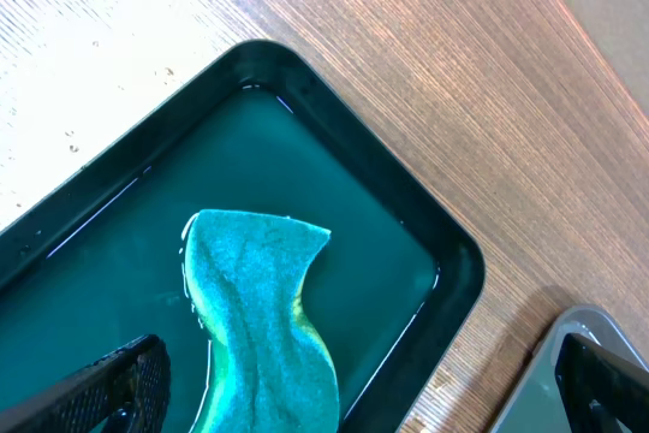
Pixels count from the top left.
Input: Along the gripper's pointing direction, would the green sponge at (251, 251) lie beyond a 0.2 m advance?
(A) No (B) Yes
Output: (A) No
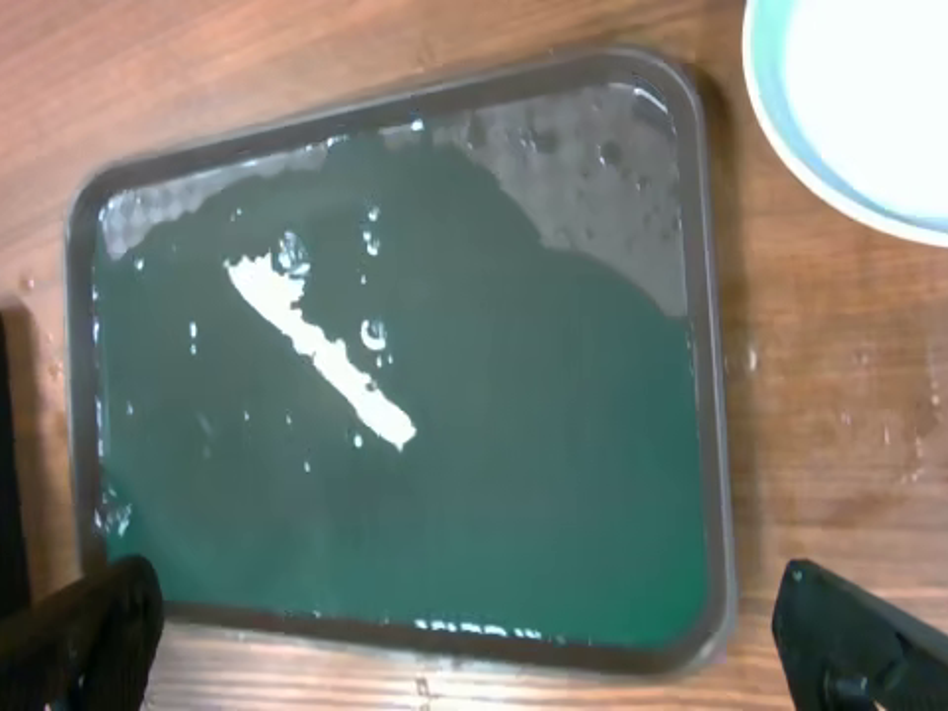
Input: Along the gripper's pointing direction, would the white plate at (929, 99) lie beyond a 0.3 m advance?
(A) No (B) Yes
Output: (A) No
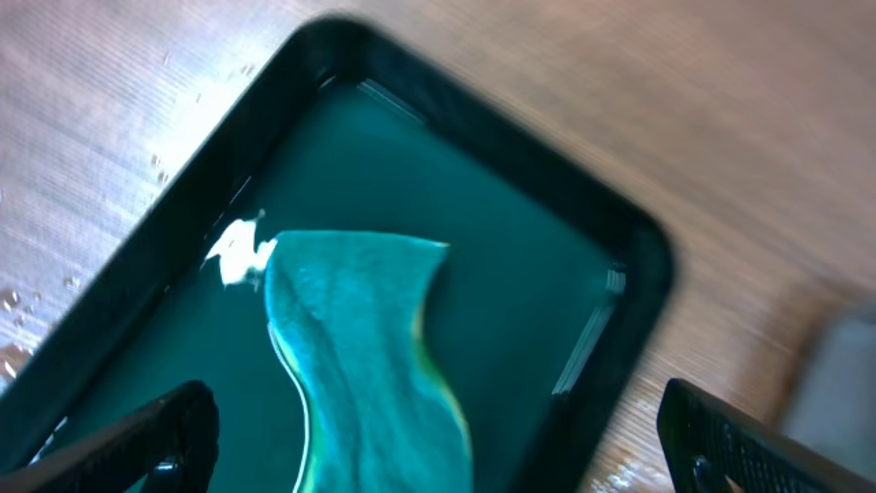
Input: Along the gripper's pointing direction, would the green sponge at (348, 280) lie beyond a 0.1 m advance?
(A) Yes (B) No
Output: (B) No
